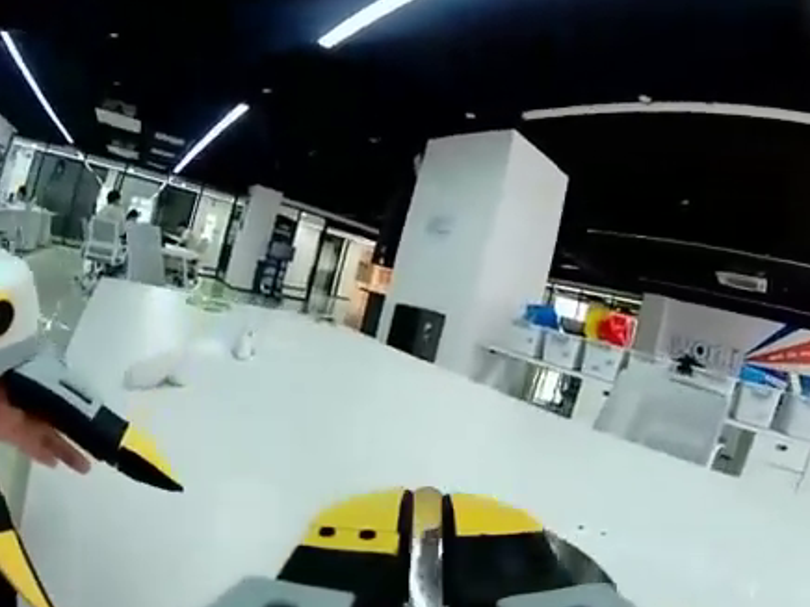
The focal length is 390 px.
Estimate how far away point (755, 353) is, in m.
5.769
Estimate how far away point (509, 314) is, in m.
3.330
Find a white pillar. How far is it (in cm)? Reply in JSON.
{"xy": [489, 197], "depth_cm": 311.0}
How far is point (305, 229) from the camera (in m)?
5.791
